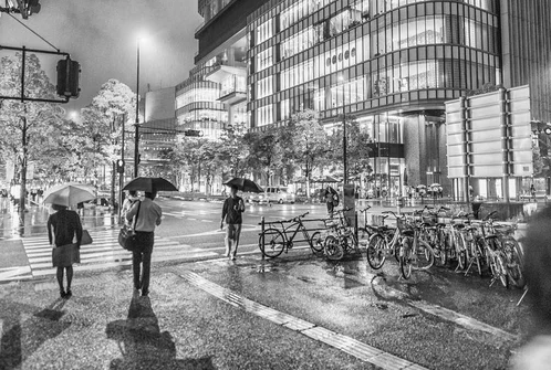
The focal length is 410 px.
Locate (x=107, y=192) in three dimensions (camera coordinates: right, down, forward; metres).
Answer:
(-26.49, 1.20, 63.73)

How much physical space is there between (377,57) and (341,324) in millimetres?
52050

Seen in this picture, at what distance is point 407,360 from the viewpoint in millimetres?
4807

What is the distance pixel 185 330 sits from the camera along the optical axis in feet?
18.6

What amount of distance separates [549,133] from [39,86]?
33.9 metres

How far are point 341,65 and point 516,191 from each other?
1105 inches

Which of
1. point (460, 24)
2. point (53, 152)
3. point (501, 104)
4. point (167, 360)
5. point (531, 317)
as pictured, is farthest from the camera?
point (460, 24)

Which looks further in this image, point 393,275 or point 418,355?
point 393,275

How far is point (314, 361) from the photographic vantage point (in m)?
4.73

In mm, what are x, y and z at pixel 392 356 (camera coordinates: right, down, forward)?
(1365, 2008, 4923)

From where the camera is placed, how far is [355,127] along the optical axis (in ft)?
159

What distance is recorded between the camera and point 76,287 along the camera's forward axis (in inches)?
314

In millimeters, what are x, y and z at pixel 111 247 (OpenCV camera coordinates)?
(-5331, 2040, 13142)

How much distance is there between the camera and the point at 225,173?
6951 centimetres

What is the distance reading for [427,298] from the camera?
747cm

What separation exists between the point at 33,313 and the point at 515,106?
1187cm

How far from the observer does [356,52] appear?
5604 centimetres

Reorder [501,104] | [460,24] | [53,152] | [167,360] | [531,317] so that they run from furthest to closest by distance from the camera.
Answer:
[460,24], [53,152], [501,104], [167,360], [531,317]

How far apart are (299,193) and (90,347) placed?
5283 centimetres

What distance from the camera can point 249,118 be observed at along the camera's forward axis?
251ft

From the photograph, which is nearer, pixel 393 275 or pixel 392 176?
pixel 393 275

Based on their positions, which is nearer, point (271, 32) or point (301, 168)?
point (301, 168)

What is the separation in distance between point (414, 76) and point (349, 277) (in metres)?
46.2
